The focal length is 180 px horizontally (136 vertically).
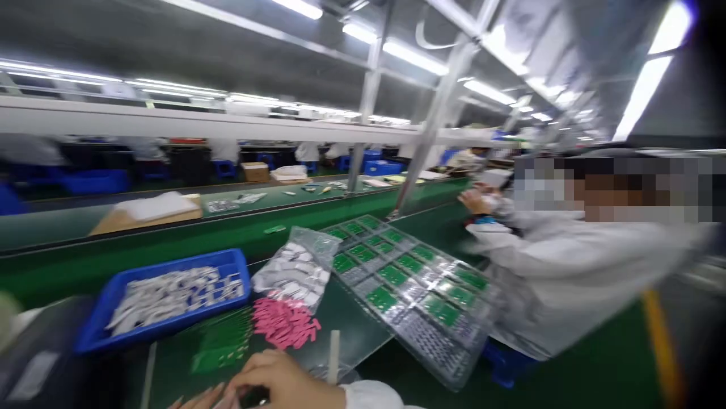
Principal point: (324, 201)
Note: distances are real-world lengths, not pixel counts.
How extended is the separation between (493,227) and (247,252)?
0.885m

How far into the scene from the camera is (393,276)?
507 millimetres

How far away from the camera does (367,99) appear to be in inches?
31.62

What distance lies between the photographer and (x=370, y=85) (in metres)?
0.764

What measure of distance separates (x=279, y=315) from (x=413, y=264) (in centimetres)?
43.1

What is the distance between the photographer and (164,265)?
41.4cm

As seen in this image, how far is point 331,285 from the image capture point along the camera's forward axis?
49.4 cm

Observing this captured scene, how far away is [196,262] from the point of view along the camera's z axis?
45.2cm

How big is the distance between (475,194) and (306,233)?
0.707 metres

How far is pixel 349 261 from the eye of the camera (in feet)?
1.809

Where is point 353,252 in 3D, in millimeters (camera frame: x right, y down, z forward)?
(98, 227, 592)

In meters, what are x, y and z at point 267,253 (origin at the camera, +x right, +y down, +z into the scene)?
(-0.196, 0.241, 0.618)

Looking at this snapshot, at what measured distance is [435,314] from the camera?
42.2 centimetres

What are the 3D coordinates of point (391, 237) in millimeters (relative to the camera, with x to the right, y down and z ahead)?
(263, 183, 688)

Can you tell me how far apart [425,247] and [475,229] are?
0.702ft

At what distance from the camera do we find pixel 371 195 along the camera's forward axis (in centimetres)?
122.5
